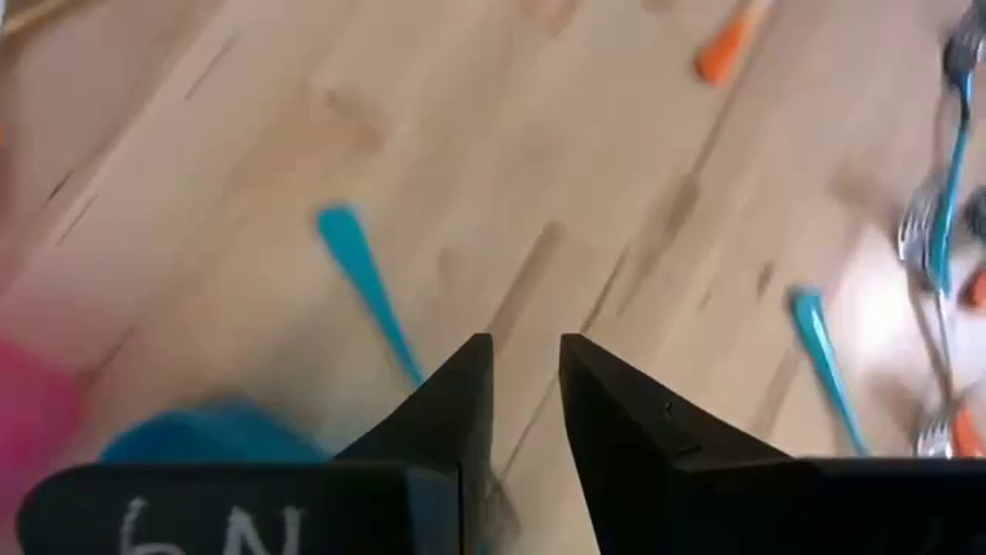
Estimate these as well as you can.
Q1. If someone wants the gripper to back off from the orange handle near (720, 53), which way, left or right, should they move it in the camera's view? Answer in JSON.
A1. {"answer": "left"}

Q2. Want the orange handle farther from the image centre? Push it from which side, left or right? Answer in JSON.
A2. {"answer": "left"}

